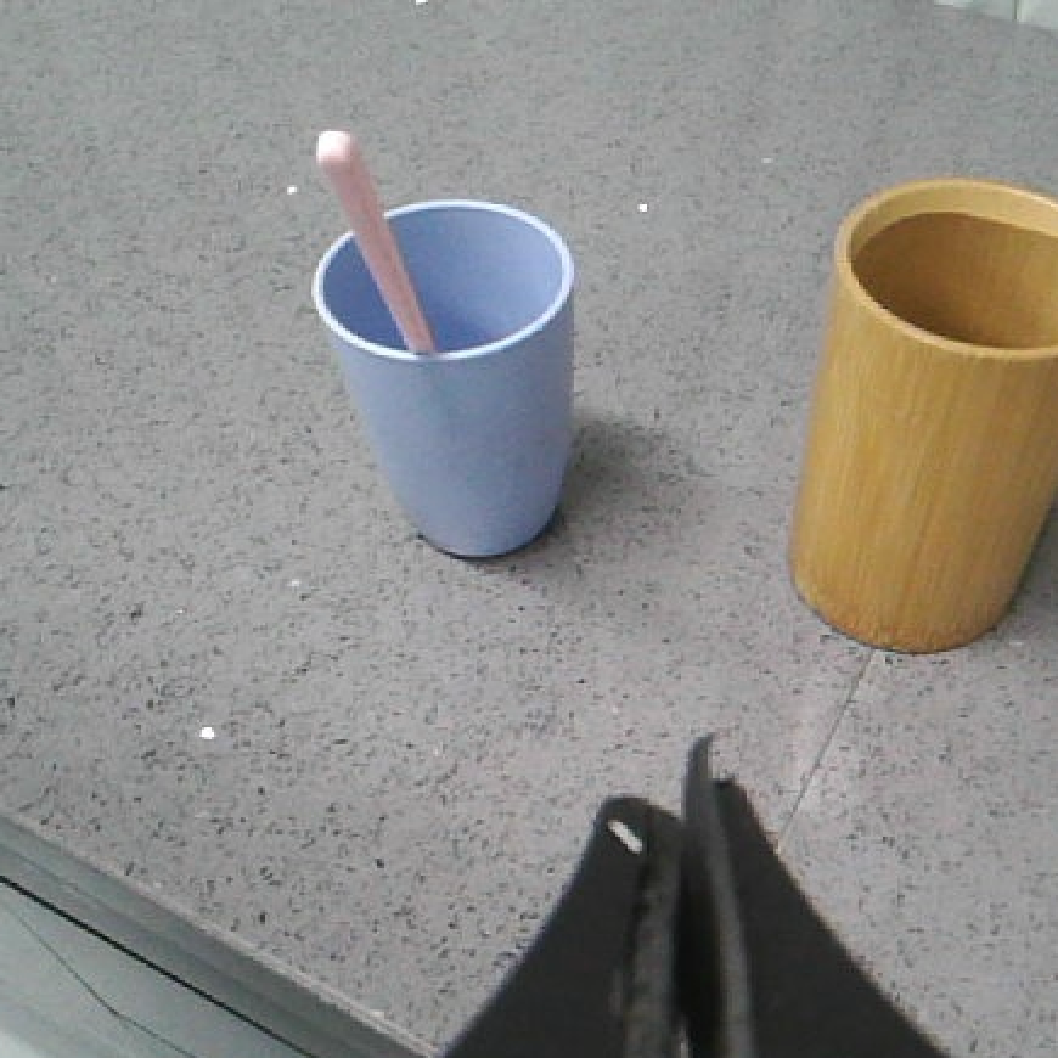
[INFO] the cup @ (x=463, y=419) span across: 0.07 m
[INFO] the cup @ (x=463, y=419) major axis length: 0.12 m
